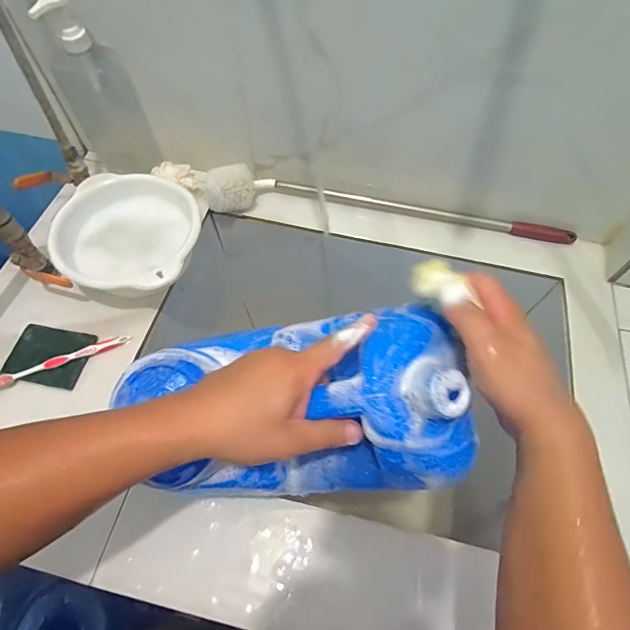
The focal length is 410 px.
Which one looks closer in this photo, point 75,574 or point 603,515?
point 603,515

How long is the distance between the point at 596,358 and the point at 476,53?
1.424ft

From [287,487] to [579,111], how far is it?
1.970 feet

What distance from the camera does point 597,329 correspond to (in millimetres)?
610

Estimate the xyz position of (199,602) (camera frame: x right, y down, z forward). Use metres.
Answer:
(-0.122, 0.303, 0.438)

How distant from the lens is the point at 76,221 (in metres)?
0.608

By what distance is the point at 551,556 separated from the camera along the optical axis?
265mm

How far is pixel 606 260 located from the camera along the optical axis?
67.6 centimetres

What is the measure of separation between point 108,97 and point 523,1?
0.564 meters

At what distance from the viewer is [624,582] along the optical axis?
0.835ft

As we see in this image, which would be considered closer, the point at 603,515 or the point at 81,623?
the point at 603,515

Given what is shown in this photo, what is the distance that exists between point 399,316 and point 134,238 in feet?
1.528

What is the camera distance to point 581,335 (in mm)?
604

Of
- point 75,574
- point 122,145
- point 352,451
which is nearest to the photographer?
point 352,451

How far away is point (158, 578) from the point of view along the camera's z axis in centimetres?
45.2

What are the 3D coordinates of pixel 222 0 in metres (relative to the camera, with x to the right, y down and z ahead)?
(-0.113, -0.384, 0.507)

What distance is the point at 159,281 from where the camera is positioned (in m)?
0.540

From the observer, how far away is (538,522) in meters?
0.278

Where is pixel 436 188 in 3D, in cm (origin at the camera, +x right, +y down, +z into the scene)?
(18.9, -19.7, 64.5)

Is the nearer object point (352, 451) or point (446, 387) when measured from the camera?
point (446, 387)

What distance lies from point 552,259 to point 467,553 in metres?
0.465

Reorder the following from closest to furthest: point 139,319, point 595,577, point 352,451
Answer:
point 595,577 < point 352,451 < point 139,319

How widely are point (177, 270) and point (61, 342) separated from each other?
0.193m
